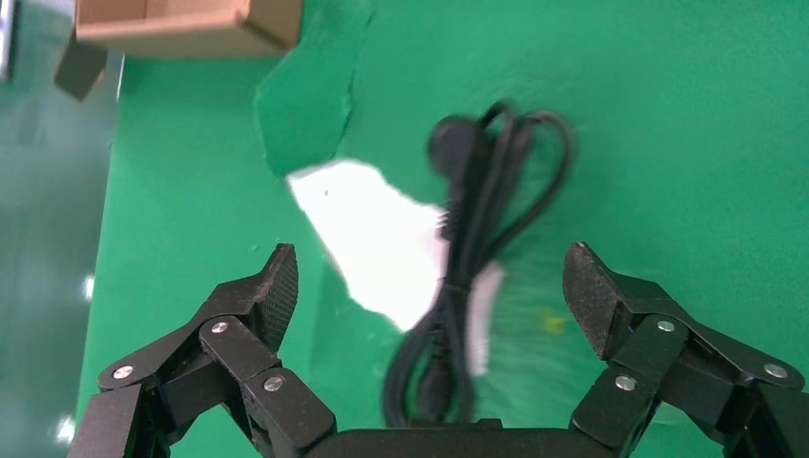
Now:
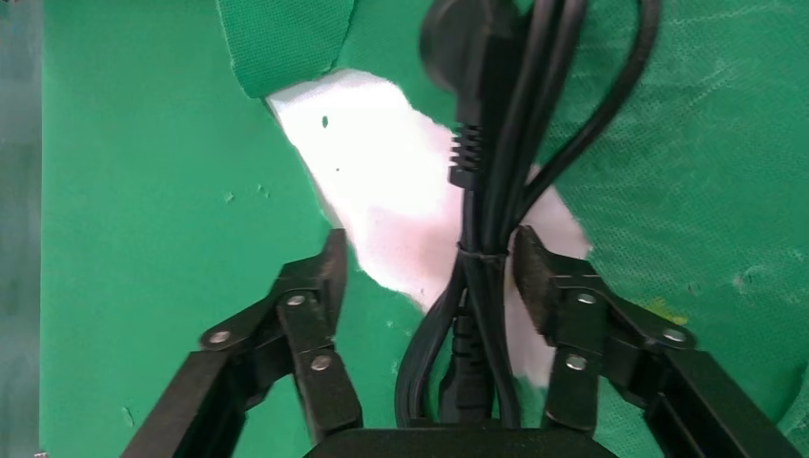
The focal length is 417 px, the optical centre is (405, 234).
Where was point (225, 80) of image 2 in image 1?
[255, 165]
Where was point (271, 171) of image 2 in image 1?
[286, 228]
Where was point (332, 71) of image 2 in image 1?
[332, 158]
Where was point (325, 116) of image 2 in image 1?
[327, 190]
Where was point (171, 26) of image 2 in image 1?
[216, 127]
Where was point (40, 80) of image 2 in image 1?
[109, 163]
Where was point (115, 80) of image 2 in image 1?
[170, 164]
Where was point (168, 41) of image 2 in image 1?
[213, 137]
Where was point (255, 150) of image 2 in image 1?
[274, 213]
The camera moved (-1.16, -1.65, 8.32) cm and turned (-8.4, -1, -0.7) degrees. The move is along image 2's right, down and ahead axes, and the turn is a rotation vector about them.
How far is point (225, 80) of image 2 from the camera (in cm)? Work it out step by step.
In image 1: (255, 165)
Lens distortion: small
Corrected for the turn = (255, 165) rotated by (8.4, 1, 0.7) degrees = (259, 99)
Disparity in x = 259 - 225 = 34 px
Pixels from centre = 259 - 405 = -146 px
Depth = (focal length × move right - pixels from centre × move ahead) / disparity = (417 × (-1.16) - (-146) × 8.32) / 34 = (-483.72 - (-1214.72)) / 34 = 731 / 34 = 21.5 cm
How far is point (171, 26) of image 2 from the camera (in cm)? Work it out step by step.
In image 1: (216, 127)
Lens distortion: small
Corrected for the turn = (216, 127) rotated by (8.4, 1, 0.7) degrees = (217, 58)
Disparity in x = 217 - 171 = 46 px
Pixels from centre = 217 - 405 = -188 px
Depth = (focal length × move right - pixels from centre × move ahead) / disparity = (417 × (-1.16) - (-188) × 8.32) / 46 = (-483.72 - (-1564.16)) / 46 = 1080.44 / 46 = 23.5 cm
